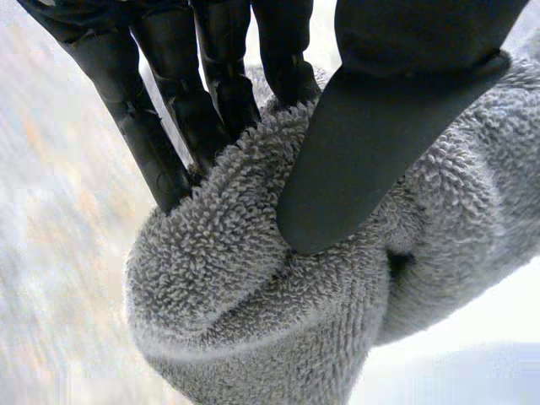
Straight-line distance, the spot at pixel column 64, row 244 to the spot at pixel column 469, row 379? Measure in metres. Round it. approx. 0.67 m
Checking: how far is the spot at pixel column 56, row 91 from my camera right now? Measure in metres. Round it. approx. 0.63 m
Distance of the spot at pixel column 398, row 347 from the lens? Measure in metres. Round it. approx. 0.56 m
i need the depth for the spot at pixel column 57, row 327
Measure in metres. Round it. approx. 0.58 m
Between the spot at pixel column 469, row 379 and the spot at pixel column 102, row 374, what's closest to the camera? the spot at pixel column 469, row 379
